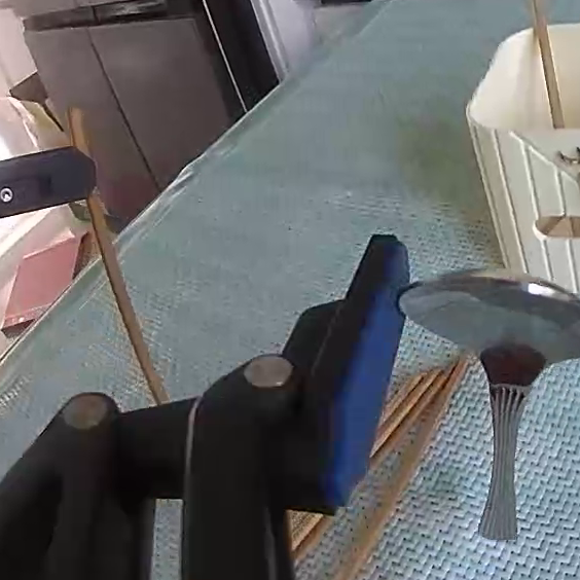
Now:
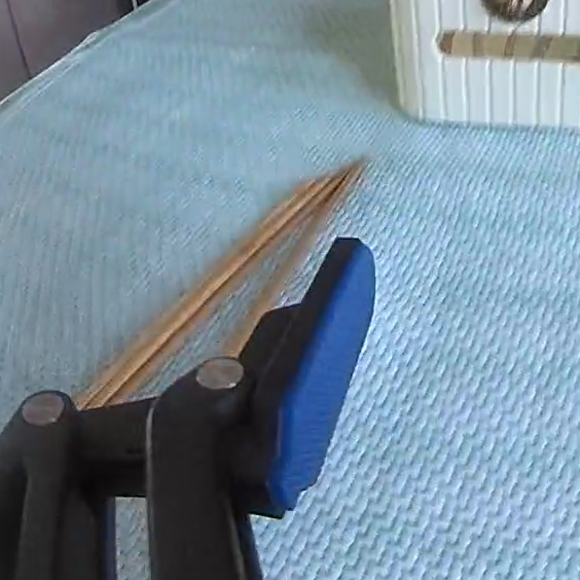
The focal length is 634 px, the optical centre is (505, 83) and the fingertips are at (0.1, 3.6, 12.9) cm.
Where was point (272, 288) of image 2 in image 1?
[386, 502]
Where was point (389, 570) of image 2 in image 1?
out of view
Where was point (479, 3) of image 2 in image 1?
[579, 190]
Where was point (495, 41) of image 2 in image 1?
out of view
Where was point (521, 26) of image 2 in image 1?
out of view
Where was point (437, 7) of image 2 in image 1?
[533, 193]
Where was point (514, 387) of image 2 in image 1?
out of view
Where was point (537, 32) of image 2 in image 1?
out of view
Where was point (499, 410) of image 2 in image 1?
out of view
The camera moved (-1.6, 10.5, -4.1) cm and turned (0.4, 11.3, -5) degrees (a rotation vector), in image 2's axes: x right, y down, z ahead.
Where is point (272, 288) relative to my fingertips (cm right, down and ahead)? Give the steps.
Match in image 1: (386, 502)
Lens distortion: too large to triangulate
Depth by eye ≈ 28.2 cm
Right of the camera ≈ -11.3 cm
Down from the camera ≈ 10.0 cm
From the fingertips = (right, down, depth) - fingertips = (-11.3, 10.0, 28.2) - (0.1, 3.6, 12.9) = (-11.4, 6.4, 15.3) cm
Between the fingers? no
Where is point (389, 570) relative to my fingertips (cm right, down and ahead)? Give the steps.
Match in image 1: out of view, so can't triangulate
Depth by eye ≈ 16.4 cm
Right of the camera ≈ -3.9 cm
Down from the camera ≈ 16.4 cm
From the fingertips = (right, down, depth) - fingertips = (-3.9, 16.4, 16.4) - (0.1, 3.6, 12.9) = (-4.0, 12.8, 3.5) cm
Between the fingers? no
